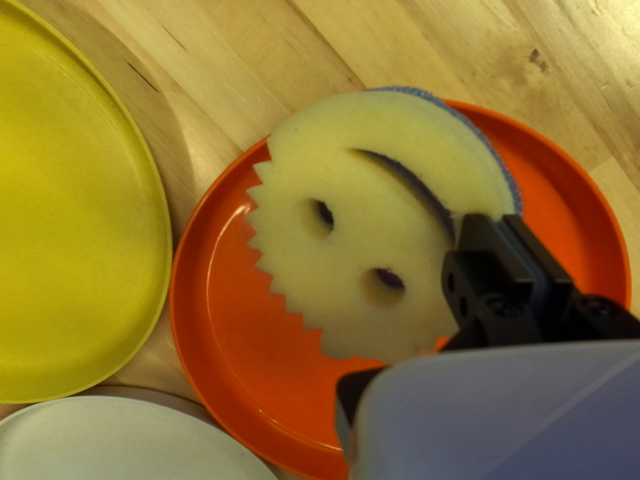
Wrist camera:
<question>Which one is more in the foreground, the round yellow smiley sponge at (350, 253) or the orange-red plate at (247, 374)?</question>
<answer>the round yellow smiley sponge</answer>
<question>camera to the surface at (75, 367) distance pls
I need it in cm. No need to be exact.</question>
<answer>roughly 30 cm</answer>
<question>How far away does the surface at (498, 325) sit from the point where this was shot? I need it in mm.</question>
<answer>roughly 106 mm</answer>
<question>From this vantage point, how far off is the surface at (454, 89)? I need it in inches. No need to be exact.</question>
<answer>roughly 9 in</answer>
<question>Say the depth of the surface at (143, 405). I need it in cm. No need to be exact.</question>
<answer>roughly 32 cm</answer>
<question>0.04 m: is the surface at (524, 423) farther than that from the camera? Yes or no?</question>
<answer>yes</answer>
